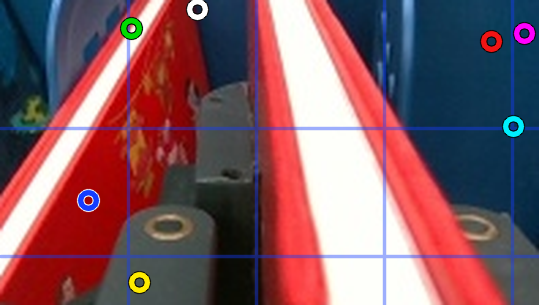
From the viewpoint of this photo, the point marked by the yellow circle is 0.065 m away.
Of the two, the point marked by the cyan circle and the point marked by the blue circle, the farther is the point marked by the cyan circle.
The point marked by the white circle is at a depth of 0.216 m.
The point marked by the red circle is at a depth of 0.213 m.
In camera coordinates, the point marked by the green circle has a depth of 0.176 m.
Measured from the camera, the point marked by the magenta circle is 0.210 m away.
